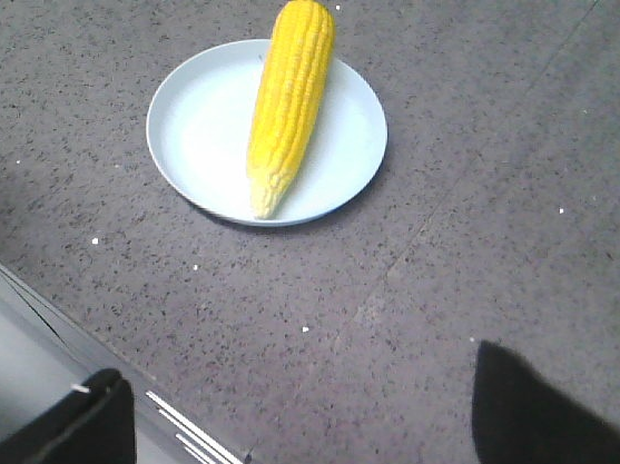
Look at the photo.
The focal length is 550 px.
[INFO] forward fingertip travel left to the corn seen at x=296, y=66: 32 centimeters
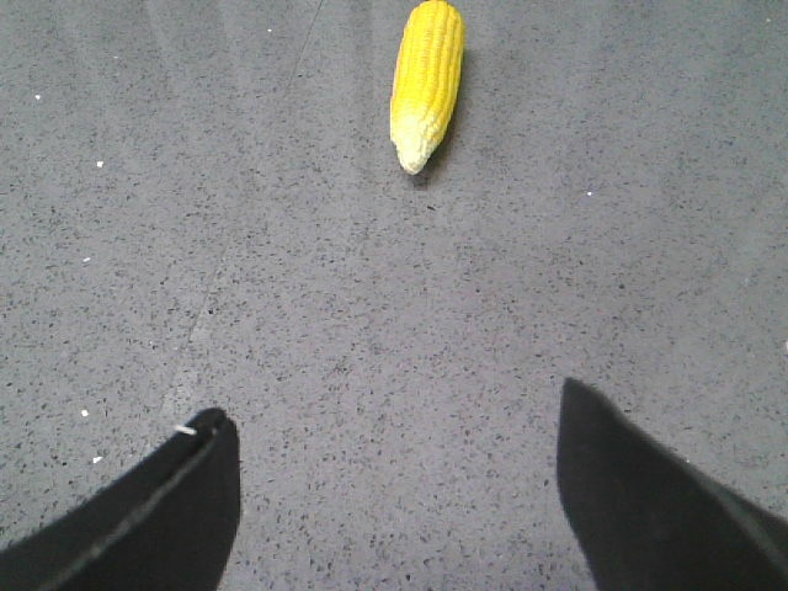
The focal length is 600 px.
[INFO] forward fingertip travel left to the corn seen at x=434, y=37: 38 centimeters
